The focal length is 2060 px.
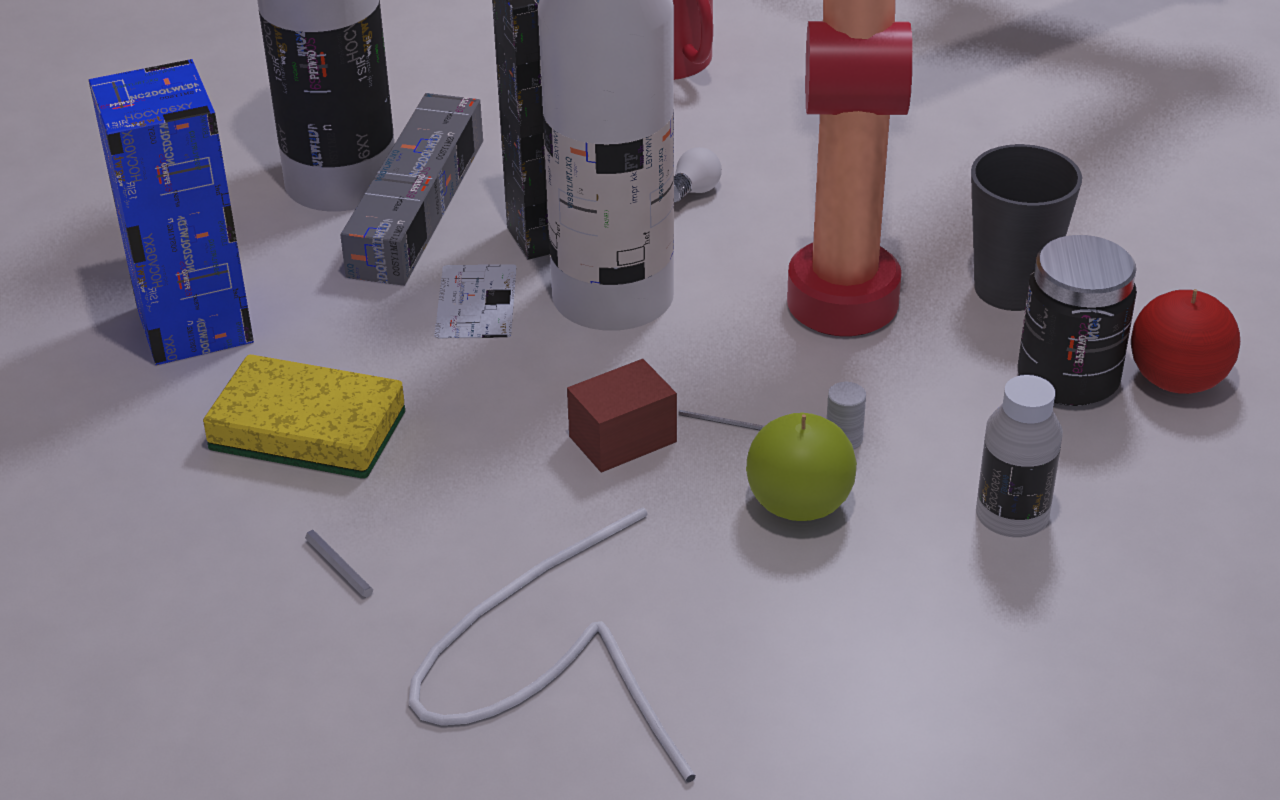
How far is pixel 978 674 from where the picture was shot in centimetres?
119.4

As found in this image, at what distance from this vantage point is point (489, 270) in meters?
1.503

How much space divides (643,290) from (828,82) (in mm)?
209

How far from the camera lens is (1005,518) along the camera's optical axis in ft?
4.180

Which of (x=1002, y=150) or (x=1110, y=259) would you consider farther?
(x=1002, y=150)

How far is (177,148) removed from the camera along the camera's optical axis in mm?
1327

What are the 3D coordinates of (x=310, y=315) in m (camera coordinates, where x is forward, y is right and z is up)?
(1.466, -0.235, 0.060)

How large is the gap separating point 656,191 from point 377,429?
0.248m

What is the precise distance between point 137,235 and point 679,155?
0.456 metres

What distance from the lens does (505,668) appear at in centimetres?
120.3

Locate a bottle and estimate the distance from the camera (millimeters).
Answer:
[1020, 459], 1241 millimeters

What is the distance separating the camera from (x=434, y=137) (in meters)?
1.570

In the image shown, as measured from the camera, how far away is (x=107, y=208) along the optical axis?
1572 millimetres

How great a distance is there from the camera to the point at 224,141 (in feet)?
5.390

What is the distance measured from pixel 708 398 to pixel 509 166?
0.797ft

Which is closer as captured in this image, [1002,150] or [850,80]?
[850,80]

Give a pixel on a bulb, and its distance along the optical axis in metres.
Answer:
(696,172), 1.553 metres

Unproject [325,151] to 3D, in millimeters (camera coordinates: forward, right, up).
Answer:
(1531, -234, 185)

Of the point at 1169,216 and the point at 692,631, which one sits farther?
the point at 1169,216
